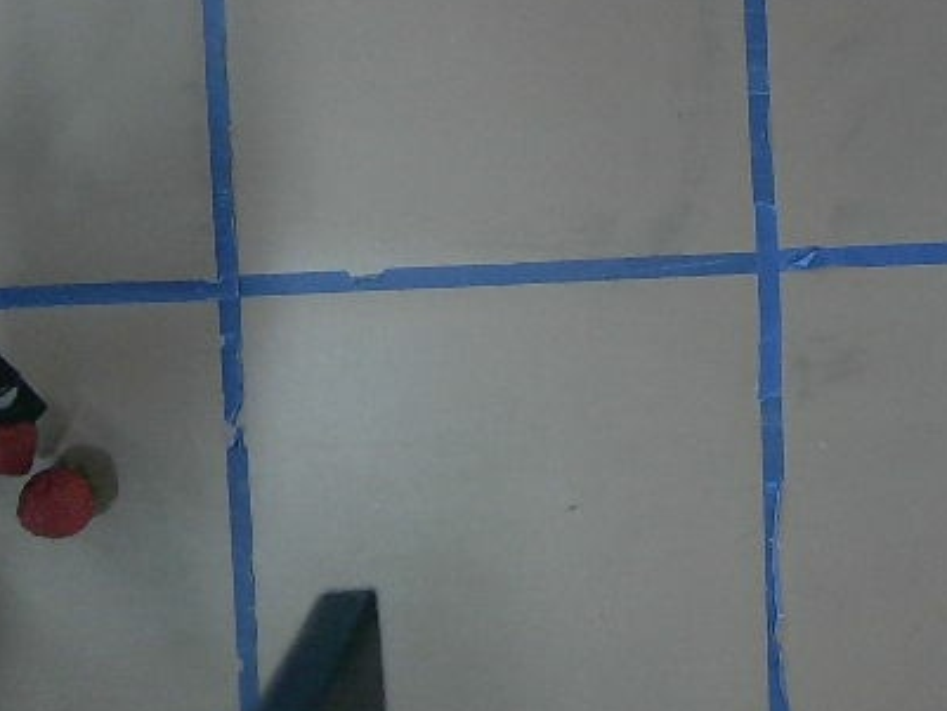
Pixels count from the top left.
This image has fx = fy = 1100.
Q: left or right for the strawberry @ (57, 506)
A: left
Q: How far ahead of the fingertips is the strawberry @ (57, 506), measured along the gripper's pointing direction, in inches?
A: about 12.0 inches
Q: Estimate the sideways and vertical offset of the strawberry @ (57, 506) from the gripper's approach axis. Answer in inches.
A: 10.3 inches to the left / 4.0 inches down
